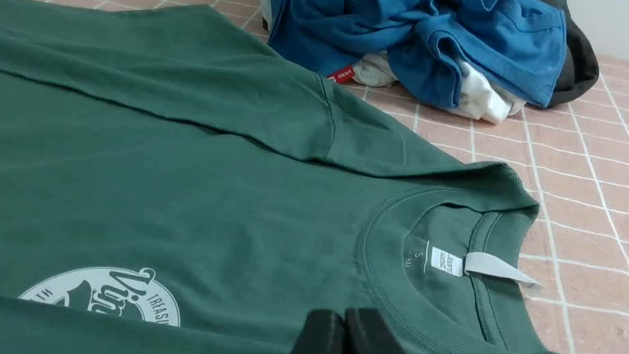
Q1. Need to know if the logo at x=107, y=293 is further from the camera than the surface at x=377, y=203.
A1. no

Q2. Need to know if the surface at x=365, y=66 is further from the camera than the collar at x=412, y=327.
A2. yes

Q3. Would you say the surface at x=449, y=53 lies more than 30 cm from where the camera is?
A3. yes

